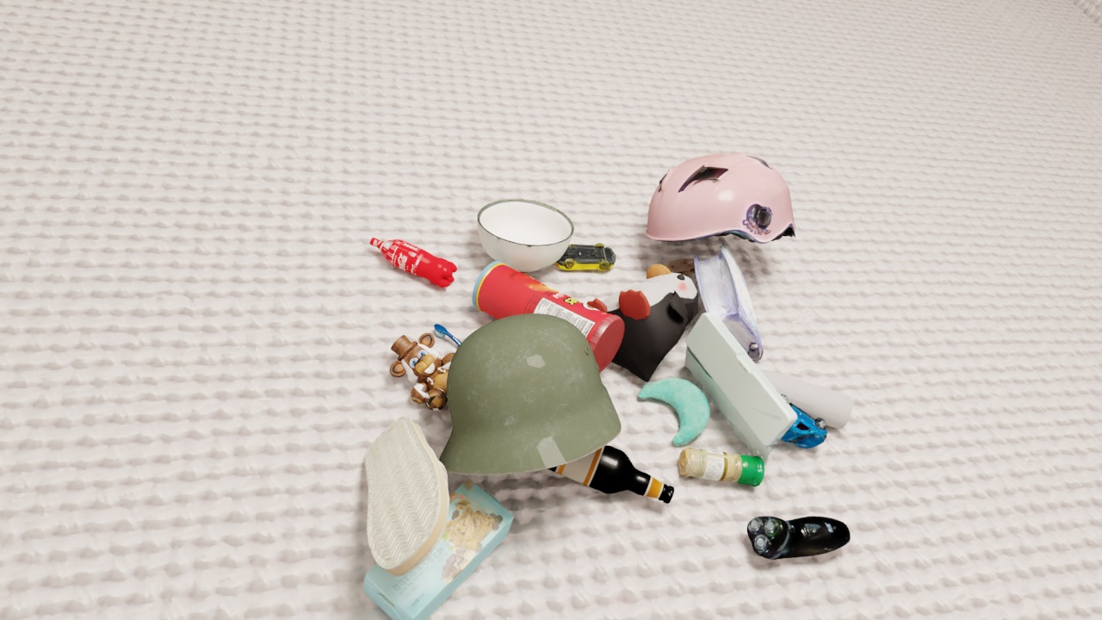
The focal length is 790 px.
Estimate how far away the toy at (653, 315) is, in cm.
119.2
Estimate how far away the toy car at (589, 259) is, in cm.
130.1
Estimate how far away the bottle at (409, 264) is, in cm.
121.1
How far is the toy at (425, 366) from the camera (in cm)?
106.8
